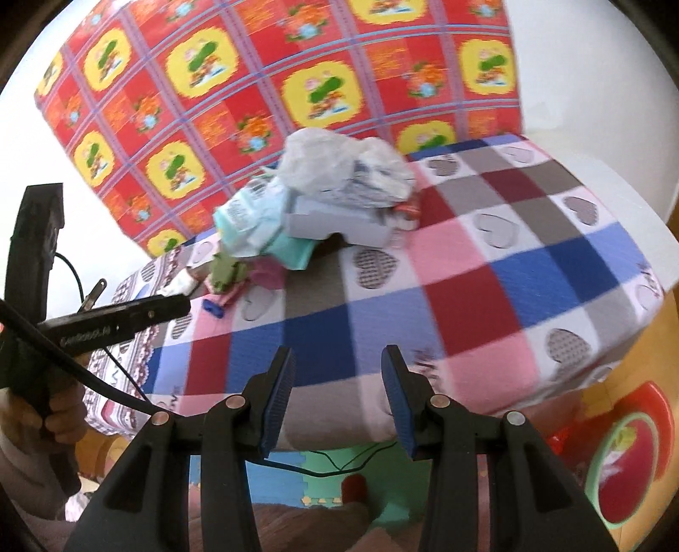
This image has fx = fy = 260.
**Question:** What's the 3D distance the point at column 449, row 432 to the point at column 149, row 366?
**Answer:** Just about 0.425 m.

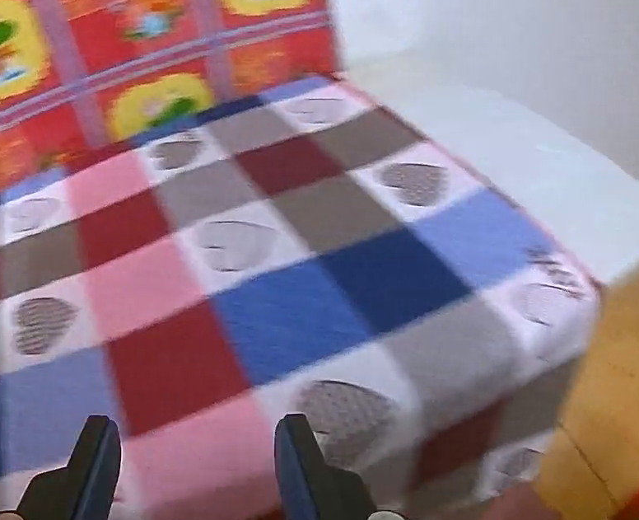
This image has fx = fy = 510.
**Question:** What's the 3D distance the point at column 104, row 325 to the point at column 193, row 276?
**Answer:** Just about 0.067 m.

